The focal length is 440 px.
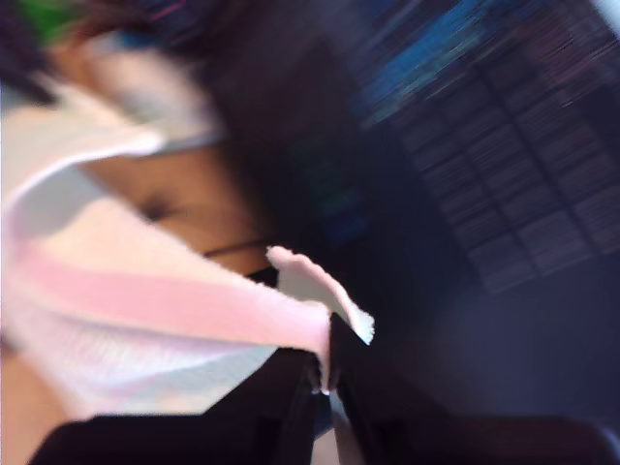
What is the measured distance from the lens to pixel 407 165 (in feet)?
0.94

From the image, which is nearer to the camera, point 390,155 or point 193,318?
point 193,318

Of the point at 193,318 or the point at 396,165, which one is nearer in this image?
the point at 193,318

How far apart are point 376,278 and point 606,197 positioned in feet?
0.49

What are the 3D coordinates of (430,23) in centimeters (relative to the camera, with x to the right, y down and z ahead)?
(6.8, -12.6, 26.3)

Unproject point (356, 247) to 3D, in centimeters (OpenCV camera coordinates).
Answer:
(3.0, 0.9, 32.6)

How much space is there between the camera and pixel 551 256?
237mm

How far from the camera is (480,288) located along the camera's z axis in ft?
0.88

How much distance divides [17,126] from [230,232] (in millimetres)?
359

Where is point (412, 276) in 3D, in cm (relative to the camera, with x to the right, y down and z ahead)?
(6.5, 2.8, 29.8)

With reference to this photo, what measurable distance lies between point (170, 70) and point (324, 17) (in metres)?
0.27

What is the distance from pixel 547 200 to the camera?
0.769ft

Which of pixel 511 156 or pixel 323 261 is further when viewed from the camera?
pixel 323 261

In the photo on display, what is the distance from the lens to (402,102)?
28.2 cm

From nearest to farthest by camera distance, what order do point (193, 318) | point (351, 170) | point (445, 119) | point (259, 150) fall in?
point (193, 318) → point (445, 119) → point (351, 170) → point (259, 150)

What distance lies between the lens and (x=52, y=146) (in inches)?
5.59

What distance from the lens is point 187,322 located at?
0.397 ft

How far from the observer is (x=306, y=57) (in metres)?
0.33

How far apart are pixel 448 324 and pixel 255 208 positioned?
31.0 cm

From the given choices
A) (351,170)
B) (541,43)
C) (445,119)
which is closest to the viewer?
(541,43)

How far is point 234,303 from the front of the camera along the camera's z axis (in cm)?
11.8

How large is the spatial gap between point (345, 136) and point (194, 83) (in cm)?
26.4

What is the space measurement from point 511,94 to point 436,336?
0.16 metres
